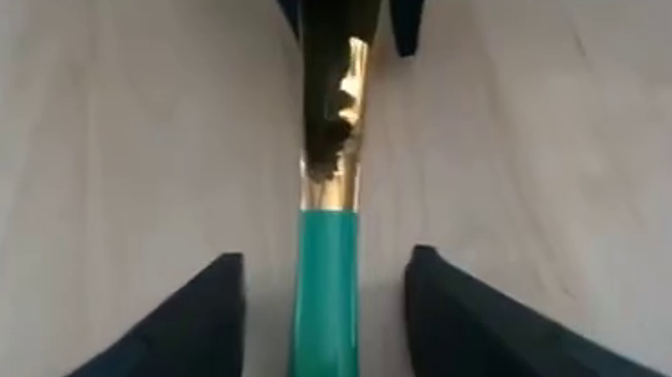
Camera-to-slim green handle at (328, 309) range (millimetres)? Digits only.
102

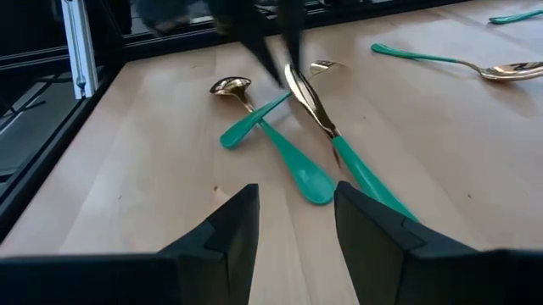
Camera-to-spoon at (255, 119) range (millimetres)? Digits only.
241

